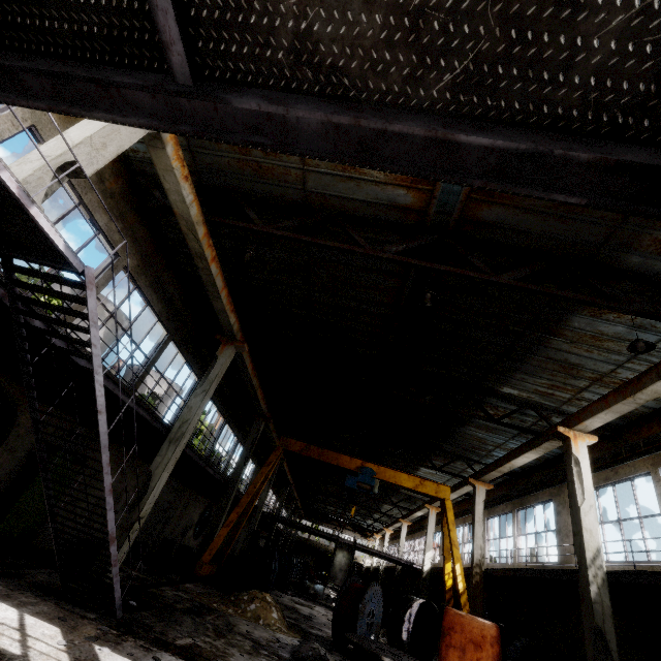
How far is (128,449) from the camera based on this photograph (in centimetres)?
1272

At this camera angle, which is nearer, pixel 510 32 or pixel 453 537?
pixel 510 32

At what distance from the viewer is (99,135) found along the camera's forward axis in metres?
5.39

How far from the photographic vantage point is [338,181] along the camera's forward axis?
8.31 meters

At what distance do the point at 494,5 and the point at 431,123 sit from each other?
0.45 m

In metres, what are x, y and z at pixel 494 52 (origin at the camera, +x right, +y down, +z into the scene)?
(0.72, -1.23, 1.46)

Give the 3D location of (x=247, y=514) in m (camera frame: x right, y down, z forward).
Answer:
(-4.25, 9.41, 16.88)

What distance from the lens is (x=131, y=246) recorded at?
34.2 feet

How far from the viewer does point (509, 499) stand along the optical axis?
1955 cm

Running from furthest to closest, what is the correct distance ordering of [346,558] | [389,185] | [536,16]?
1. [346,558]
2. [389,185]
3. [536,16]

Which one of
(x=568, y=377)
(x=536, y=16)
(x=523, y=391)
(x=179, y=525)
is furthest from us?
(x=179, y=525)

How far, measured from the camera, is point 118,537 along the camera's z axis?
888cm

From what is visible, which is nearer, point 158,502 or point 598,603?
point 598,603

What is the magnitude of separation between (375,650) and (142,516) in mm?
6870

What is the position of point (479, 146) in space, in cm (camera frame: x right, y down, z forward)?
(75, -93, 167)

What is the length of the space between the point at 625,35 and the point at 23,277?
2257cm

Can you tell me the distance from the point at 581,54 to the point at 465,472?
24.6 m

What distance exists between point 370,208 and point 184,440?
9050mm

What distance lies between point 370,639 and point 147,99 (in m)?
11.3

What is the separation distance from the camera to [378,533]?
4709 cm

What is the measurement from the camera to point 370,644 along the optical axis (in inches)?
304

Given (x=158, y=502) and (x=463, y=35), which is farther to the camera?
(x=158, y=502)

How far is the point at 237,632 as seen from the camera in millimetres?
8695
